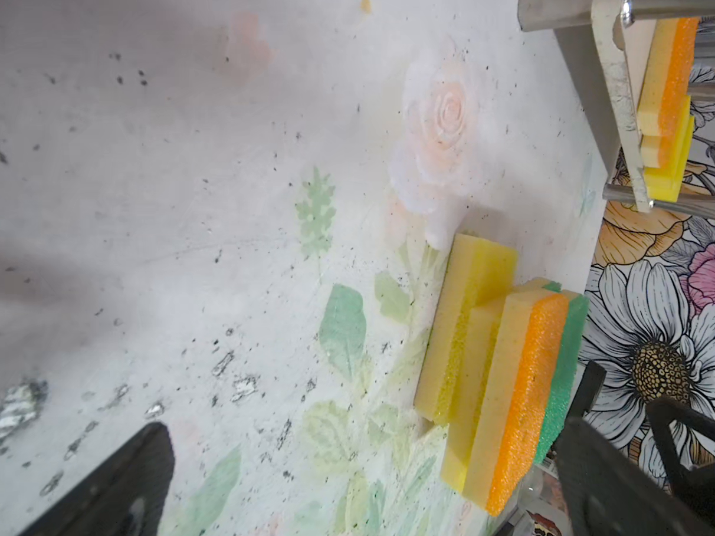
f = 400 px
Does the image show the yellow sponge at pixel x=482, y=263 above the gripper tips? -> Yes.
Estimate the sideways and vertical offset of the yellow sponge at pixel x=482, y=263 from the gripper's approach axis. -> You'd move 72 mm right and 49 mm down.
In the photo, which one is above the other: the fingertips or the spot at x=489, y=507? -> The fingertips appear above the spot at x=489, y=507 in the photo.
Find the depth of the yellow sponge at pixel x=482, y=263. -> Somewhere near 254 mm.
